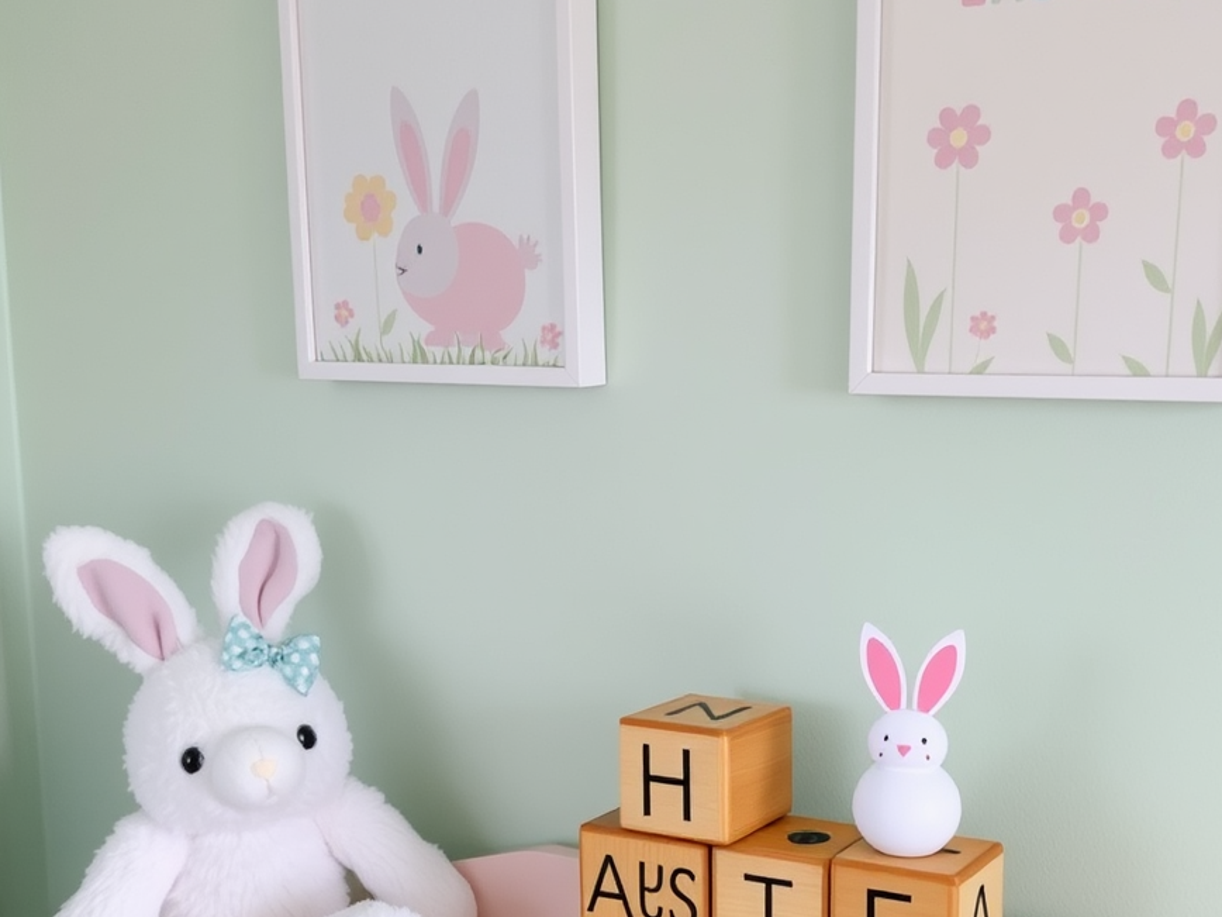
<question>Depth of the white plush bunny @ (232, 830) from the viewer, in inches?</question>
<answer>58.5 inches</answer>
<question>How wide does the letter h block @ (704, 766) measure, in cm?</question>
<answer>7.9 centimeters</answer>
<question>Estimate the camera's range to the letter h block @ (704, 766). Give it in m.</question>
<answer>1.342 meters</answer>
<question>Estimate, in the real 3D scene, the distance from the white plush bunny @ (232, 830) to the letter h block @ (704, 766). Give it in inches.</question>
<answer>12.1 inches</answer>
